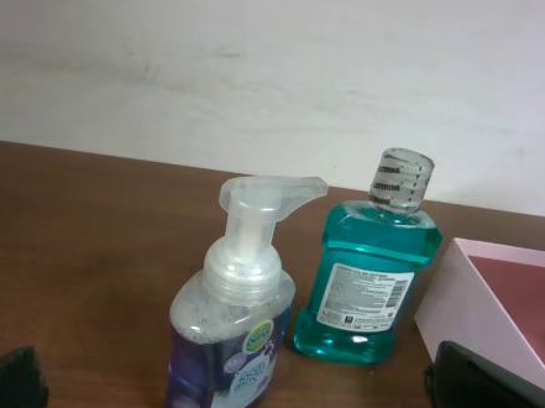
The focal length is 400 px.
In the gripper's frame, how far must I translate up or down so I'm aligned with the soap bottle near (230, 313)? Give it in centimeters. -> For the arm to point straight at the soap bottle near (230, 313), its up/down shift in the gripper's own frame is 5.9 centimeters down.
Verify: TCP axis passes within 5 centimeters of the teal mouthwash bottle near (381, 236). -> No
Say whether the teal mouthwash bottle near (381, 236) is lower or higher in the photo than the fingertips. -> In the photo, the teal mouthwash bottle near (381, 236) appears higher than the fingertips.
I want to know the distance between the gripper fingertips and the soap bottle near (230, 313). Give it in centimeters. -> Around 11.1 centimeters to the soap bottle near (230, 313).
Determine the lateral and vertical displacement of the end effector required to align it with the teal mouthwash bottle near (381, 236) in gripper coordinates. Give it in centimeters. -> It's 9.0 centimeters to the right and 4.8 centimeters down.
